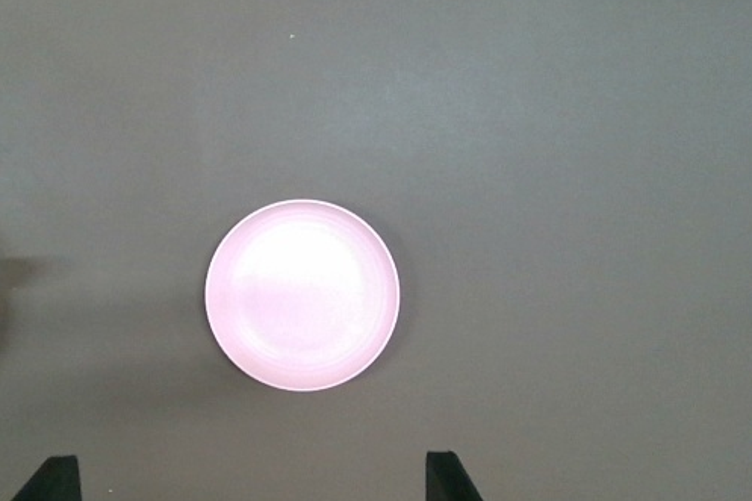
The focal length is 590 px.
[INFO] the pink plate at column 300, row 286 horizontal offset from tool tip (cm; use signs: + is left): -2.3
[INFO] fingertip plane to the pink plate (cm): 44.6
